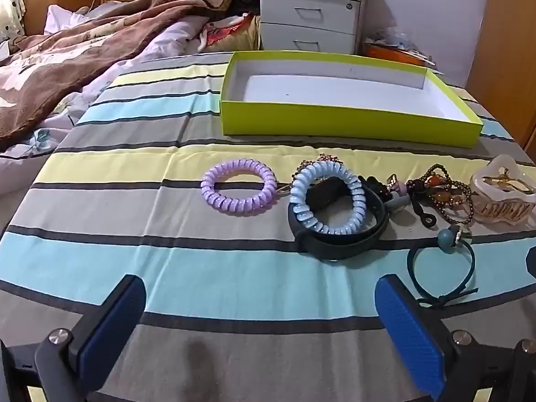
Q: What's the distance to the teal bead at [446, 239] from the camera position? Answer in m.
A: It's about 0.158 metres away.
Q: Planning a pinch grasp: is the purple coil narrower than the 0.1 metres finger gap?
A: Yes.
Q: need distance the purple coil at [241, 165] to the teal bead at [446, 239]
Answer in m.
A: Straight line: 0.161 metres.
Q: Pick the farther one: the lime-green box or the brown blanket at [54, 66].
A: The brown blanket is the farther one.
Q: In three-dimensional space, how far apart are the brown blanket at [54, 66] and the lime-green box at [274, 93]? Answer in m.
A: roughly 0.698 metres
